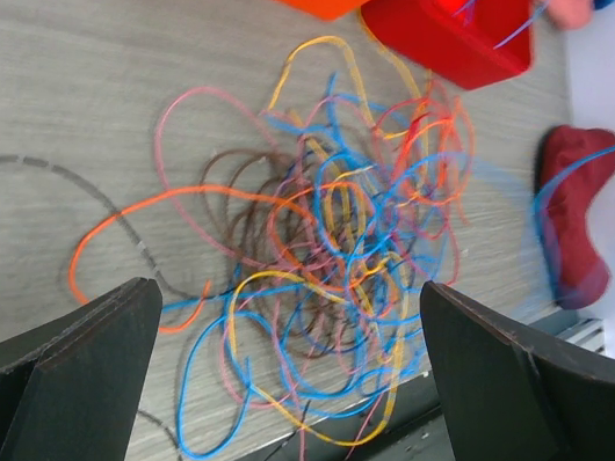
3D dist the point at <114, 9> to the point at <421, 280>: 11.7in
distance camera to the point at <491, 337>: 3.8in
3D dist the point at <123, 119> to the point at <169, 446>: 6.5in
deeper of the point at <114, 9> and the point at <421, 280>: the point at <421, 280>
